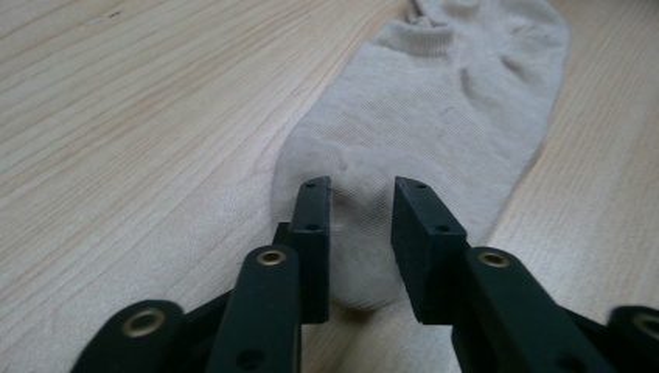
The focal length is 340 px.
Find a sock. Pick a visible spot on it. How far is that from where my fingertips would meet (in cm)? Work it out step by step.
Where the fingertips would meet: pixel (358, 209), depth ≈ 11.4 cm
Sock: pixel (431, 112), depth ≈ 13.9 cm
Ahead = object depth - fingertip depth = 13.9 - 11.4 = 2.5 cm
Right of the fingertips ≈ 3.2 cm
Down from the fingertips ≈ -3.8 cm
Distance = √(ahead² + right² + down²) = √(2.5² + 3.2² + (-3.8)²) = 5.6 cm
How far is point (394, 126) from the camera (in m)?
0.135
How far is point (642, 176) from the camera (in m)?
0.143
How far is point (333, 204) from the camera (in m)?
0.103
